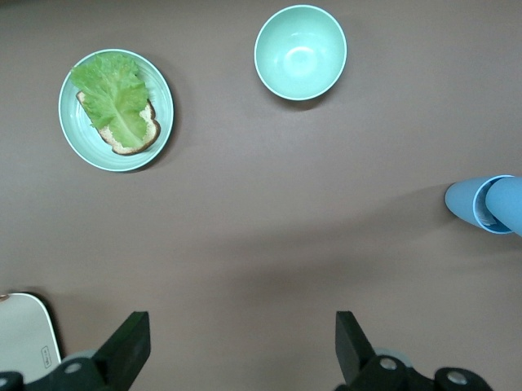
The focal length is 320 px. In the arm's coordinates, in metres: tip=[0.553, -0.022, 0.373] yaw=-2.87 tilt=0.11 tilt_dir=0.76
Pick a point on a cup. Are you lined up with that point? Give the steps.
Cup: at (466, 195)
Spot straight below the gripper: (278, 204)
Error right in the picture ≈ 0.271 m
Error up in the picture ≈ 0.021 m
Picture right, in the arm's axes = (cos(yaw), sin(yaw)) = (cos(-2.87), sin(-2.87)) = (-0.963, -0.268)
Picture up, in the arm's axes = (-sin(yaw), cos(yaw)) = (0.268, -0.963)
Move = error right · picture right + error up · picture up = 0.271 · (-0.963, -0.268) + 0.021 · (0.268, -0.963) = (-0.255, -0.093) m
New position = tip + move = (0.553, -0.022) + (-0.255, -0.093) = (0.298, -0.115) m
Distance to move = √((-0.255)² + (-0.093)²) = 0.271 m
Lined up (within 0.02 m)? 0.271 ≥ 0.02, so no
